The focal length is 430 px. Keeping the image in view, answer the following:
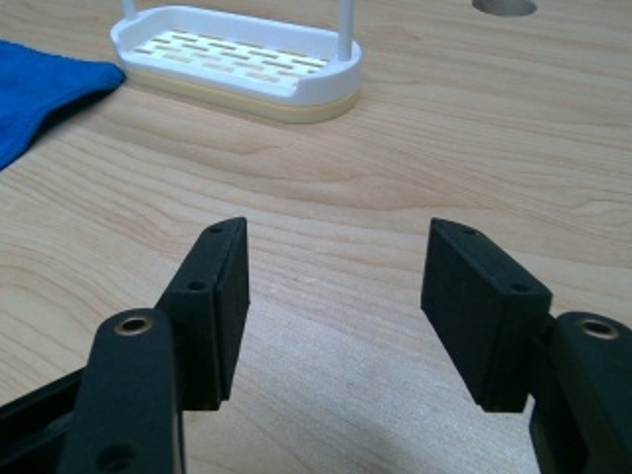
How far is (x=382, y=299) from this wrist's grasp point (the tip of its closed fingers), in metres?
0.057

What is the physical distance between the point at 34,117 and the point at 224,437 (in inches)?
8.05

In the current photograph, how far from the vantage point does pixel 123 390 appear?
0.180 ft

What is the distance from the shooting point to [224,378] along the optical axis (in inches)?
3.02

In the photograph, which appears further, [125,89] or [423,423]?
[125,89]

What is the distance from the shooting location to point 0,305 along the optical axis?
0.529 feet

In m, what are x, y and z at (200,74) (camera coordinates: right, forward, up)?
(-0.067, 0.246, 0.094)

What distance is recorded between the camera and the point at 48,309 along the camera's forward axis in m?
0.160

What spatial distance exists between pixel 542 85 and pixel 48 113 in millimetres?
289

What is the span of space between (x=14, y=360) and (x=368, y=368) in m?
0.123

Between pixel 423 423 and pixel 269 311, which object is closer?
pixel 423 423

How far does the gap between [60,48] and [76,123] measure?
0.379 ft

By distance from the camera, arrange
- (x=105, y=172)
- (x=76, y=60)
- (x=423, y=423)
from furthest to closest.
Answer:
(x=76, y=60), (x=105, y=172), (x=423, y=423)

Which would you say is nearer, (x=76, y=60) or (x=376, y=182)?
(x=376, y=182)

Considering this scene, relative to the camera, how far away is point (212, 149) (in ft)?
0.739

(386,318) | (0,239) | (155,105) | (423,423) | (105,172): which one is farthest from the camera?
(155,105)

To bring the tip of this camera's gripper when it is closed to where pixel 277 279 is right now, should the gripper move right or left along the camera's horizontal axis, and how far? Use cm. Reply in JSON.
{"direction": "left", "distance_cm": 2.0}

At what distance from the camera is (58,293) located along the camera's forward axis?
0.165 metres

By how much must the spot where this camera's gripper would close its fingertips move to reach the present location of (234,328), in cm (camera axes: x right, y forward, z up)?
(-2.1, -2.9, -1.2)

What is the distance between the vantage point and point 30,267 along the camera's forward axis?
0.173 m

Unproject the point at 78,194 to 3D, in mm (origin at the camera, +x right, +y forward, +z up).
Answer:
(-115, 203, 21)

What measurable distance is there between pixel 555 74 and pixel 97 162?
27.7cm

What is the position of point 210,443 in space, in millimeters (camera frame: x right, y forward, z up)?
(-32, 129, -63)

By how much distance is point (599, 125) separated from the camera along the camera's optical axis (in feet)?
0.773

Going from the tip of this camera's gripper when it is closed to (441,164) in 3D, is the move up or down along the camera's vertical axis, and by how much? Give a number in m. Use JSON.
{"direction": "up", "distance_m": 0.042}

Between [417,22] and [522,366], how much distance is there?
31.6cm

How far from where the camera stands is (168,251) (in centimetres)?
17.8
